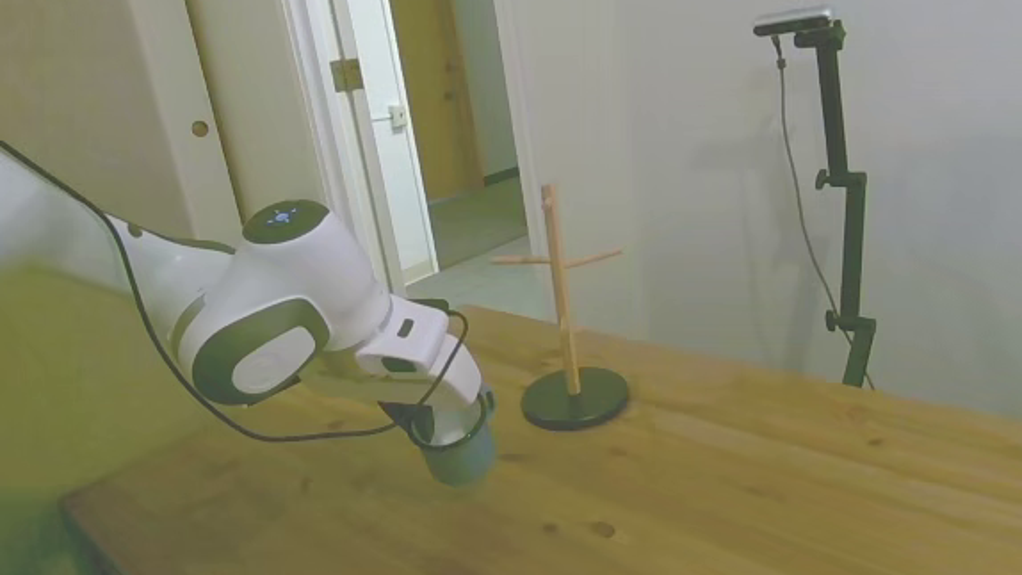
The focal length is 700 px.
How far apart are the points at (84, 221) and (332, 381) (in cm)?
29.0
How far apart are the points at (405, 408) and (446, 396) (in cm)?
8.0
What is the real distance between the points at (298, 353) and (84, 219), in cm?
19.1
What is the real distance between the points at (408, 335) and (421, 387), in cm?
7.1
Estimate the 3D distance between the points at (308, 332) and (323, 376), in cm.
17.1
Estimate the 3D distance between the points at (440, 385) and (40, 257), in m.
0.352
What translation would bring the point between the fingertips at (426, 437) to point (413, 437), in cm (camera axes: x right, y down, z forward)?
-1.1, -0.5, -1.8
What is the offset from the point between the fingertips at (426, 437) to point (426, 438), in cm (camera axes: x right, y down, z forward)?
0.4, -0.4, -2.1
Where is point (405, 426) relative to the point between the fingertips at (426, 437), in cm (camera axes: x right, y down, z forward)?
-1.8, -2.1, -3.1
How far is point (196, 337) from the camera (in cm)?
56.3
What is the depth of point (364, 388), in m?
0.739
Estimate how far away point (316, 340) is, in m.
0.599
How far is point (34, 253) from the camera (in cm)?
44.8
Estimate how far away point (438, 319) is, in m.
0.687
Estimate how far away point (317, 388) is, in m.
0.763
